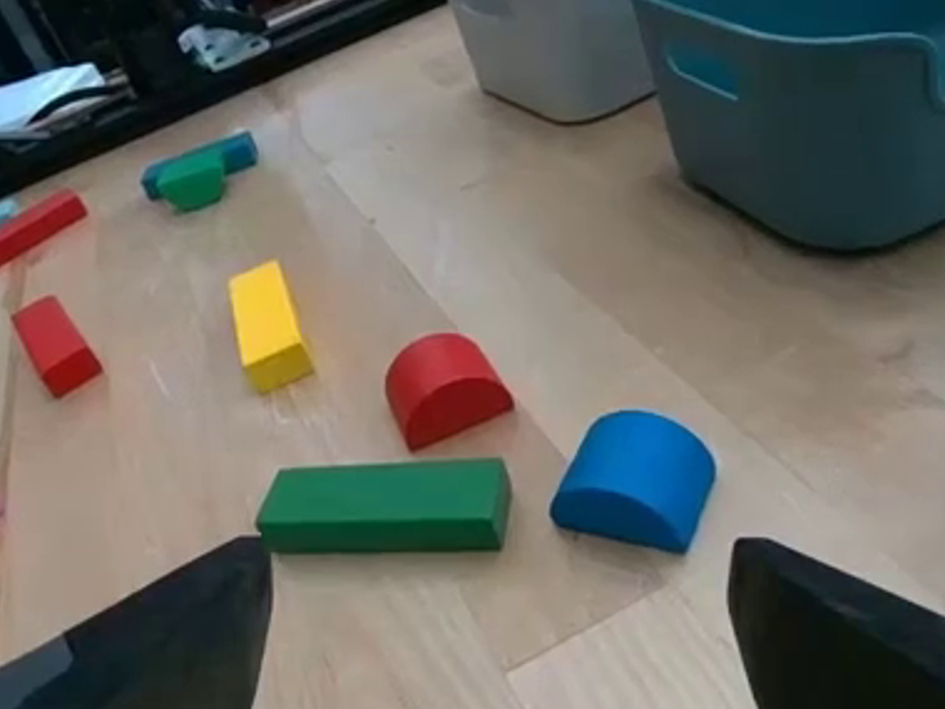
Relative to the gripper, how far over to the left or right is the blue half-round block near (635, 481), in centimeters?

right: 4.3 cm

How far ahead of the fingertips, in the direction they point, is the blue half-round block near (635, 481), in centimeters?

9.0 cm

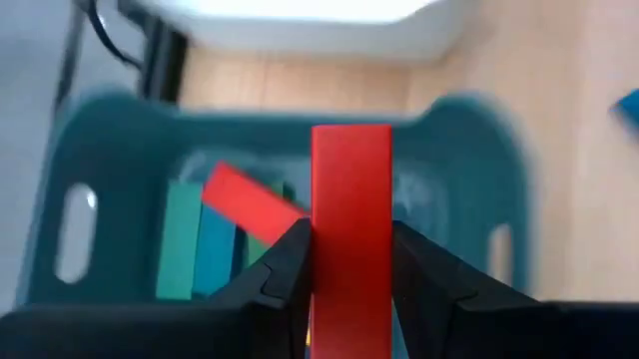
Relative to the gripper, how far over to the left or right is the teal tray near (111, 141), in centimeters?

left: 11.9 cm

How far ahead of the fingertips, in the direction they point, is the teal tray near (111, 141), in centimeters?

6.6 cm

